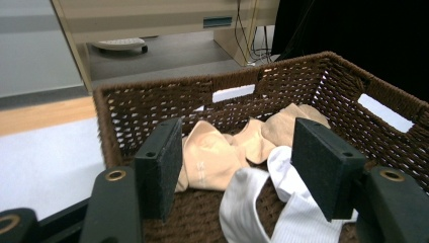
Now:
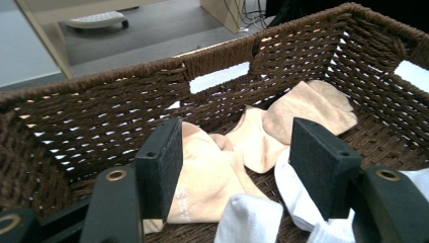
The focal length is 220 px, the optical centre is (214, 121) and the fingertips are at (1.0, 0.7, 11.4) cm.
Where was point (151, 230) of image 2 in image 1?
[178, 189]
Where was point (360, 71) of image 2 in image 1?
[336, 99]
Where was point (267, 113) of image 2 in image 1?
[265, 124]
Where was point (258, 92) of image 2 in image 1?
[259, 108]
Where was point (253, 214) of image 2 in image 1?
[250, 175]
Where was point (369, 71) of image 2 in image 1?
[342, 100]
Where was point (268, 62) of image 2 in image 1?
[268, 86]
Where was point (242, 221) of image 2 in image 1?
[242, 183]
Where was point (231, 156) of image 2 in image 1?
[236, 149]
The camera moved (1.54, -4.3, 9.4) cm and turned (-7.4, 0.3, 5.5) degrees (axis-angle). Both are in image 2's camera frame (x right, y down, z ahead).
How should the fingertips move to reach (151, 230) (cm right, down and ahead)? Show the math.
Match in image 1: (178, 189)
Lens distortion: small
Corrected for the turn = (178, 189) rotated by (7.4, -0.3, -5.5) degrees = (183, 162)
Shift in y = 162 - 230 = -68 px
Pixels from centre = 162 - 121 = 41 px
Depth = (focal length * move down - pixels from centre * move ahead) / shift = (220 * (-4.3) - 41 * 9.4) / (-68) = (-946 - 385.4) / (-68) = -1331.4 / (-68) = 19.6 cm
Right of the camera = (x - centre x) * depth / focal length = (151 - 214) * 19.6 / 220 = -5.6 cm
Down from the camera = (y - centre y) * depth / focal length = (230 - 121) * 19.6 / 220 = 9.7 cm
From the fingertips = (right, down, depth) - fingertips = (-5.6, 9.7, 19.6) - (1.0, 0.7, 11.4) = (-6.6, 9.0, 8.2) cm
Between the fingers? no
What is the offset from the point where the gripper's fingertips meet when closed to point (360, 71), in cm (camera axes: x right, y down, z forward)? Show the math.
Match in image 1: (336, 99)
Lens distortion: small
Corrected for the turn = (336, 99) rotated by (7.4, -0.3, -5.5) degrees = (333, 58)
Shift in x = 333 - 360 = -27 px
Pixels from centre = 333 - 214 = 119 px
Depth = (focal length * move right - pixels from centre * move ahead) / shift = (220 * 1.54 - 119 * 9.4) / (-27) = (338.8 - 1118.6) / (-27) = -779.8 / (-27) = 28.9 cm
Right of the camera ≈ 19.3 cm
Down from the camera ≈ -6.7 cm
From the fingertips = (right, down, depth) - fingertips = (19.3, -6.7, 28.9) - (1.0, 0.7, 11.4) = (18.3, -7.4, 17.5) cm
Between the fingers? no
